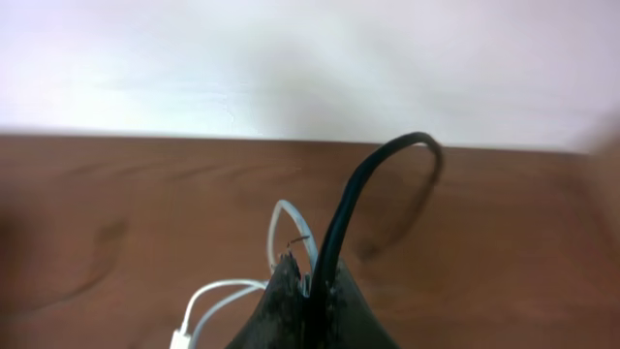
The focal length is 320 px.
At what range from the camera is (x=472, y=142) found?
704mm

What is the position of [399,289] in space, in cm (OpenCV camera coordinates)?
(16.3, 20.4, 55.1)

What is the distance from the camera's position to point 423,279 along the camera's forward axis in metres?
0.562

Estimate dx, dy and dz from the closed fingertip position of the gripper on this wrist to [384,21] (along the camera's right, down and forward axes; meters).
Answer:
(0.112, -0.254, 0.358)

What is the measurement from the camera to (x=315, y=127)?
64.8 cm

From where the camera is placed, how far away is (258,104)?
586mm

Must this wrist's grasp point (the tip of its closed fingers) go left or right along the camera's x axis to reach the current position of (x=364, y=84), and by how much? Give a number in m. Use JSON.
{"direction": "right", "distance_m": 0.101}

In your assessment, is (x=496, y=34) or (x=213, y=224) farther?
(x=213, y=224)

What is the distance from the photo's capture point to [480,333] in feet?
1.720

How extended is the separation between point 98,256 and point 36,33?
1.177ft

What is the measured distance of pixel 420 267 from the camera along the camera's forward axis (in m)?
0.574

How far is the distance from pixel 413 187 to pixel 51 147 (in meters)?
0.749

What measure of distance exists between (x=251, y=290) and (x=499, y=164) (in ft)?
1.962

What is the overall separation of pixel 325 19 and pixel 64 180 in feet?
1.869

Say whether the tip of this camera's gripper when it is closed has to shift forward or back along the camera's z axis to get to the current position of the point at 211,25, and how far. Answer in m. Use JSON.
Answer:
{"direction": "forward", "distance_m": 0.356}

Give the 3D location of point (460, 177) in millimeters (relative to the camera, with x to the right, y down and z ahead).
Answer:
(333, 10, 679)

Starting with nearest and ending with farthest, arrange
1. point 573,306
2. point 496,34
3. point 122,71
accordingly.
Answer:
point 496,34 < point 122,71 < point 573,306

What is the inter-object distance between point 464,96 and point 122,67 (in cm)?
59.9

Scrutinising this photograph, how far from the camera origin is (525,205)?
658mm

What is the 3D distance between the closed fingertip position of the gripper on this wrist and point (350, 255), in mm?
499

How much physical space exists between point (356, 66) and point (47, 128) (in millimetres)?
628

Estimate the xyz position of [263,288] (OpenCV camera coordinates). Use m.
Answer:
(-0.073, 0.195, 0.532)

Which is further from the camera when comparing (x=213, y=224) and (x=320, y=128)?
(x=320, y=128)

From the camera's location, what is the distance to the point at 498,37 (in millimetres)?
479

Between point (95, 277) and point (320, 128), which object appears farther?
point (320, 128)

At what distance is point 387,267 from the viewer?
1.868 feet

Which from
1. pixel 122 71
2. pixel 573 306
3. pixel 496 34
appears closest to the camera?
pixel 496 34
